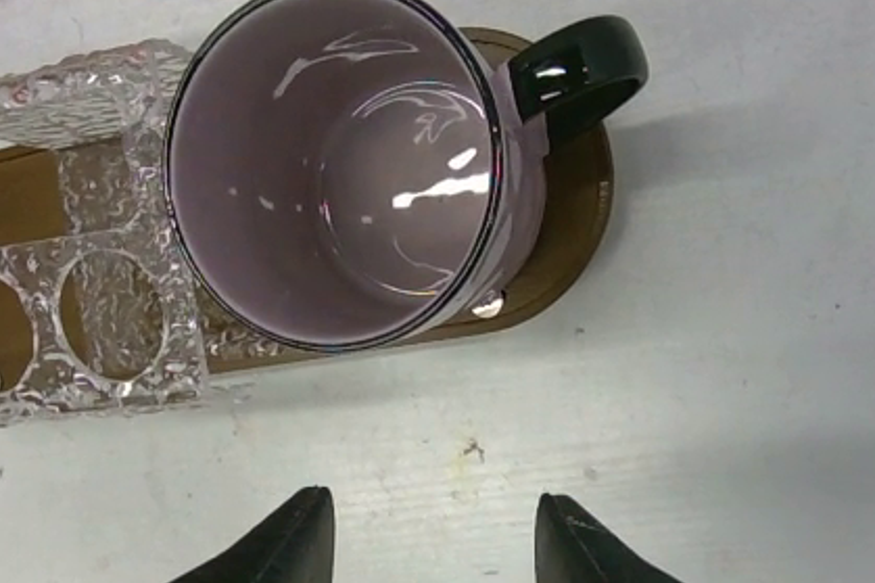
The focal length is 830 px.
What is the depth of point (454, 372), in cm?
31.3
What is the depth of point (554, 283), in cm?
27.2
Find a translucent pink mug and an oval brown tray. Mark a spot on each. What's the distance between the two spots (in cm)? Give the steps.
Translucent pink mug: at (337, 157), depth ≈ 27.1 cm
Oval brown tray: at (566, 243), depth ≈ 26.7 cm
Gap in the image plane ≈ 8.0 cm
Depth gap = 27.1 - 26.7 = 0.4 cm
Straight-line distance = √(gap in the image plane² + depth gap²) = √(8.0² + 0.4²) = 8.0 cm
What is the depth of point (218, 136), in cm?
21.9
